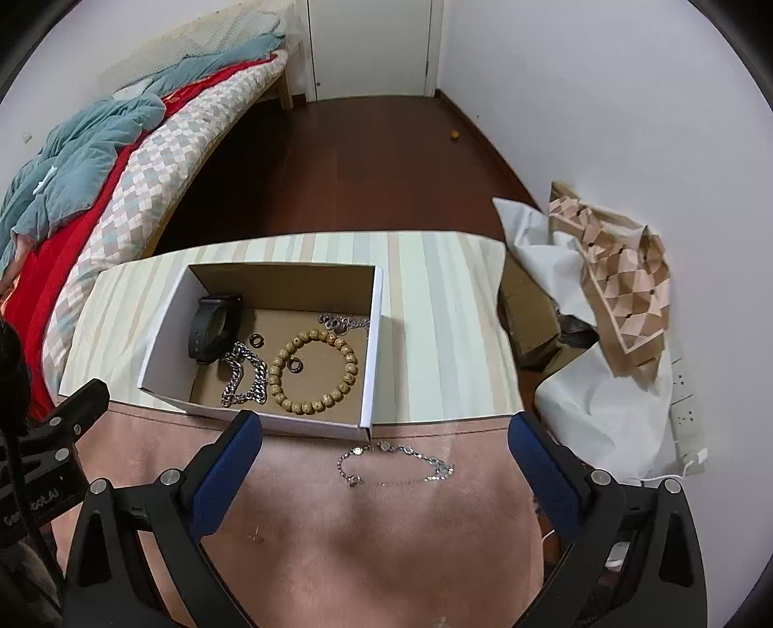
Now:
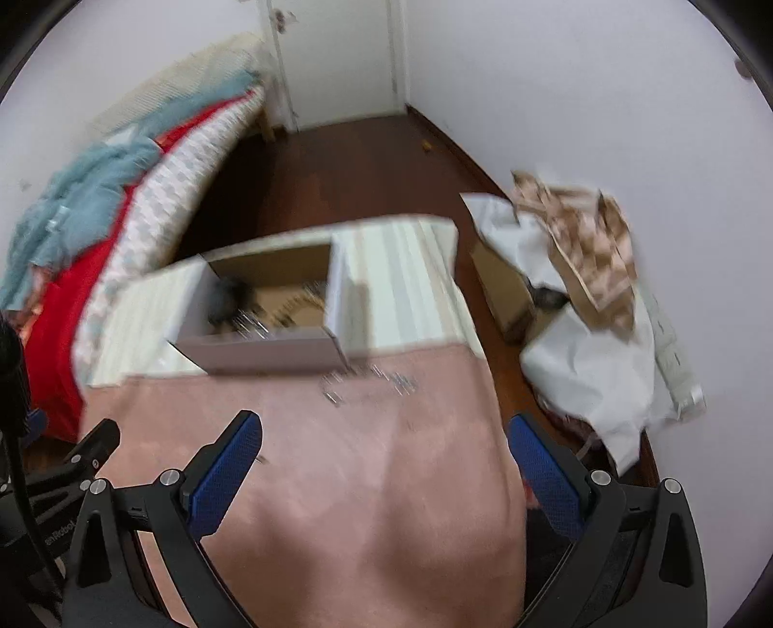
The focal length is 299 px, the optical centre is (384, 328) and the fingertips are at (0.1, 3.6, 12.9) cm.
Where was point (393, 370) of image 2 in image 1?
[428, 448]
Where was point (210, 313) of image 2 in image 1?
[191, 343]
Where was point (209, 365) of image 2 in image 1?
[191, 411]
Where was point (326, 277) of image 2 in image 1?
[354, 313]
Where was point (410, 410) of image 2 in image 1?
[442, 498]
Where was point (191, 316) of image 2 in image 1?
[165, 344]
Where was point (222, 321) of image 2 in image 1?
[209, 361]
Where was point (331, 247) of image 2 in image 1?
[365, 274]
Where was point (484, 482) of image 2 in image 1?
[512, 577]
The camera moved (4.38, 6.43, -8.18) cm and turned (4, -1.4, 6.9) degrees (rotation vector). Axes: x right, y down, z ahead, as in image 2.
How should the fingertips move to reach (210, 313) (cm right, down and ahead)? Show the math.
Match in image 1: (191, 343)
Lens distortion: too large to triangulate
Depth ≈ 29.2 cm
Right of the camera ≈ -19.4 cm
Down from the camera ≈ -1.6 cm
Offset = (right, down, depth) - fingertips = (-19.4, -1.6, 29.2) - (0.1, 3.6, 12.9) = (-19.5, -5.2, 16.3) cm
Would closing now pinch that exact spot? no
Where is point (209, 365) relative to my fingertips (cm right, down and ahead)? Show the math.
Match in image 1: (191, 411)
Lens distortion: too large to triangulate
Depth ≈ 29.4 cm
Right of the camera ≈ -19.8 cm
Down from the camera ≈ 4.3 cm
Offset = (right, down, depth) - fingertips = (-19.8, 4.3, 29.4) - (0.1, 3.6, 12.9) = (-19.9, 0.7, 16.5) cm
Would closing now pinch that exact spot? no
